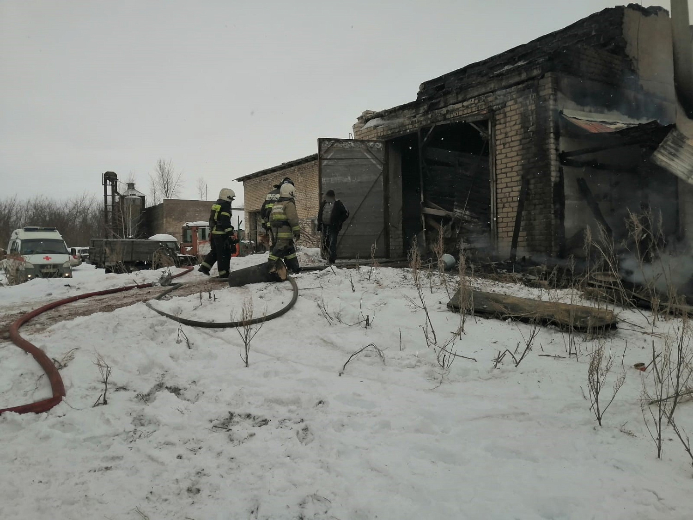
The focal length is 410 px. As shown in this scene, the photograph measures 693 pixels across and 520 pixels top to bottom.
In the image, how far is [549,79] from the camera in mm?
6781

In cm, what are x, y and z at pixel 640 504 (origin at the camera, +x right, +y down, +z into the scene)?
(132, 110, 186)

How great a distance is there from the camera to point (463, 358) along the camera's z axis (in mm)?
3525

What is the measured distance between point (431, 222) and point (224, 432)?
26.1 feet

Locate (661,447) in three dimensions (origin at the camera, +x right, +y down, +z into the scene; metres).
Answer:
(1.73, 1.03, 2.28)

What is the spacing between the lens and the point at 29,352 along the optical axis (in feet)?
11.4

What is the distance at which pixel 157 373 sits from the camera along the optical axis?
10.8 ft

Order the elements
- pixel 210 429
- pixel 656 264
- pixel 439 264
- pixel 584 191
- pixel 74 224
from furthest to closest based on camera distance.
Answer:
pixel 74 224 > pixel 584 191 > pixel 656 264 > pixel 439 264 > pixel 210 429

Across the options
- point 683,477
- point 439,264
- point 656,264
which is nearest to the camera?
point 683,477

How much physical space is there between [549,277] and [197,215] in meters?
31.9

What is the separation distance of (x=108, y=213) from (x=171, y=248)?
1923 cm

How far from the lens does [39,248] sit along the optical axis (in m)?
13.8

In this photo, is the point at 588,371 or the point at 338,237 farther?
the point at 338,237

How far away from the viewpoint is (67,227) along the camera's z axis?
42.0 m

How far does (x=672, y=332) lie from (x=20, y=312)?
7.91 meters

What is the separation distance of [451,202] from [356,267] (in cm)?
350

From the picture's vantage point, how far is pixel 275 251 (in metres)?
6.31

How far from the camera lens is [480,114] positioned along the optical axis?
25.6 feet

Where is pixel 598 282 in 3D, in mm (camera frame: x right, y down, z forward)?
(3110, 279, 5105)

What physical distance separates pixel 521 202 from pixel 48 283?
8958 mm

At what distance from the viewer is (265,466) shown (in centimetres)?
220

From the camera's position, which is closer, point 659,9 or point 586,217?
point 586,217

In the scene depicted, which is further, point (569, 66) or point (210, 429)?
point (569, 66)
